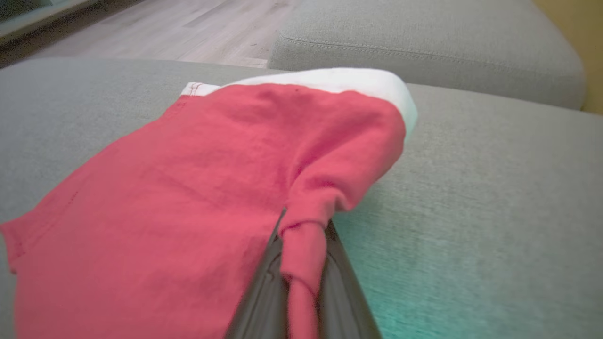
The z-distance from the camera to the point at column 251, row 27 is 133.8 cm.
By my estimate, the point at column 524, row 203 is 13.5 cm from the camera.
Looking at the point at column 136, row 70 and the point at column 69, row 98, what sits nearer the lens is the point at column 69, row 98.
In camera coordinates, the point at column 520, row 163 has a depth of 15.6 cm.
Between the point at column 404, row 258 and the point at column 423, row 131, the one lying at greater depth is the point at column 423, row 131.
